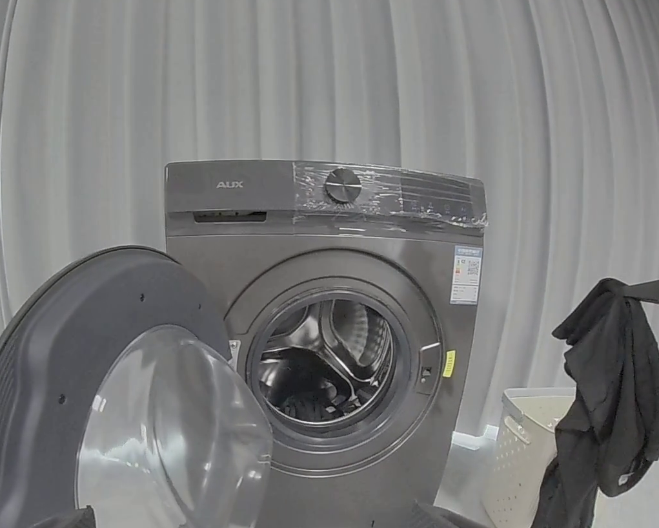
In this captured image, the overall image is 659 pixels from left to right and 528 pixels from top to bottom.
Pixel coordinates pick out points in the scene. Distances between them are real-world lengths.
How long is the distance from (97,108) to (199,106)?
0.974 ft

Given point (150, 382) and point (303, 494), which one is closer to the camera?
point (150, 382)

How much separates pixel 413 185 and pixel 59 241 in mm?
939

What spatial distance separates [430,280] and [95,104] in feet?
3.246

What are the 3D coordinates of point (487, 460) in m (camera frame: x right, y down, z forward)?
(0.614, 0.668, 1.068)

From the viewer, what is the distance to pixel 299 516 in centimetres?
61.1

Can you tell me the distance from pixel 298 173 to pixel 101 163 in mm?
643

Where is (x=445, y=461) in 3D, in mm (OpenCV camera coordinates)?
(288, 432, 689)

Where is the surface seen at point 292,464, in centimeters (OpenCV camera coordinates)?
(-6.2, 40.5, 60.2)

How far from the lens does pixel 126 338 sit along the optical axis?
257 mm

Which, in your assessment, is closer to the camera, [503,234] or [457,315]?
[457,315]

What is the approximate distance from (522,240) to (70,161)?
1.473m

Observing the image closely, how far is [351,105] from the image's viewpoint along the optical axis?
3.432 feet

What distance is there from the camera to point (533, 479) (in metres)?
0.654

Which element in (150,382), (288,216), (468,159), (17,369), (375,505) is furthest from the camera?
(468,159)

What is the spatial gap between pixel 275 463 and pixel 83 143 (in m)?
0.995

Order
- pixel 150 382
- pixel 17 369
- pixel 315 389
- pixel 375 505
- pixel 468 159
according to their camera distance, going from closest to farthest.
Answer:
pixel 17 369 < pixel 150 382 < pixel 375 505 < pixel 315 389 < pixel 468 159

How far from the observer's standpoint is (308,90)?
41.53 inches

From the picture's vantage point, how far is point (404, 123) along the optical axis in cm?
103.8

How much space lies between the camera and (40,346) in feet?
0.552

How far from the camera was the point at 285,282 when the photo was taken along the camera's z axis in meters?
0.581

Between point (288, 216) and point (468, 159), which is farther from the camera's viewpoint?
point (468, 159)

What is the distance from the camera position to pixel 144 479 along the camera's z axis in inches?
8.24
